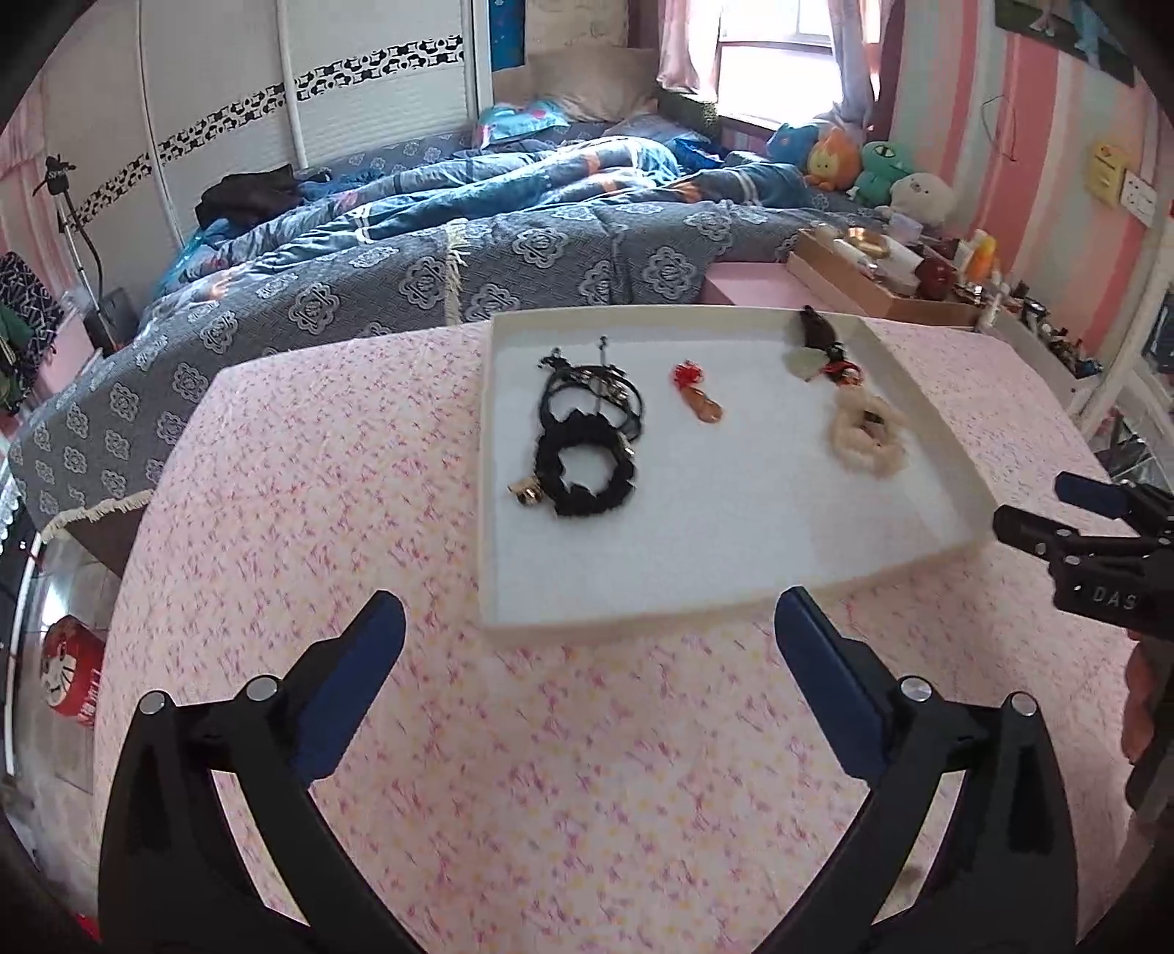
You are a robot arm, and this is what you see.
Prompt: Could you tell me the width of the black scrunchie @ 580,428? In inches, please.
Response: It's about 2.2 in across.

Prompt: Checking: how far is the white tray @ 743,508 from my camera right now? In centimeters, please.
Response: Its depth is about 25.4 cm.

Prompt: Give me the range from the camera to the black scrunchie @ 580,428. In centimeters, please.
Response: Roughly 26.0 cm from the viewpoint.

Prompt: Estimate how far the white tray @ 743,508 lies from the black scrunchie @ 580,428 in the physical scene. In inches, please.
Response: Close to 4.2 in.

